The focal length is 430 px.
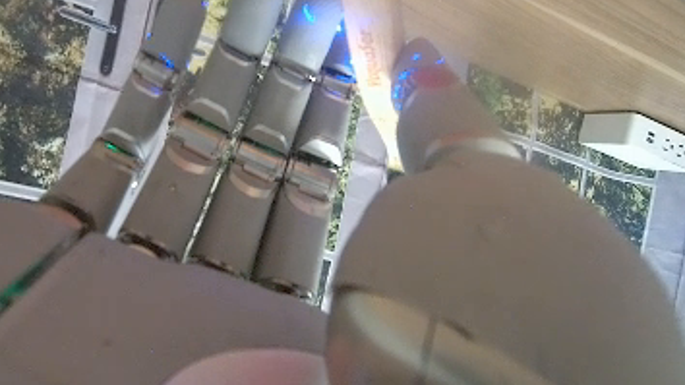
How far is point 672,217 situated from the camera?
0.810 metres

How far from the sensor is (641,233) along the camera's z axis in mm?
820

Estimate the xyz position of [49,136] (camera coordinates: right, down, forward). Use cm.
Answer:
(-31.0, -5.4, 40.5)

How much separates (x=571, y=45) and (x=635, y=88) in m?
0.134

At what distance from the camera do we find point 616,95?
641 mm

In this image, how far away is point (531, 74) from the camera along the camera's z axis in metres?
0.634

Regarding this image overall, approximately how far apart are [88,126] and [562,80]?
591 mm

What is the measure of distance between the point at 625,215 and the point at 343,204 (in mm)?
507

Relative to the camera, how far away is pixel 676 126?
71.6 centimetres

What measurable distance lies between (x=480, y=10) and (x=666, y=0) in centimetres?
14.4

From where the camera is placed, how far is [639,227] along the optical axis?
82.2 centimetres

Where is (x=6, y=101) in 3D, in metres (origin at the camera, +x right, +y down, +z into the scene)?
(-0.345, -0.086, 0.383)

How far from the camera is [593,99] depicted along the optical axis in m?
0.674

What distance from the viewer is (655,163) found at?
0.748 m

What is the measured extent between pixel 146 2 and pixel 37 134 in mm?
175

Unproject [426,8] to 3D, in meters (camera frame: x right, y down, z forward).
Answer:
(0.088, -0.191, 0.503)

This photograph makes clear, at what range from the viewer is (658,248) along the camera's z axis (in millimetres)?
815
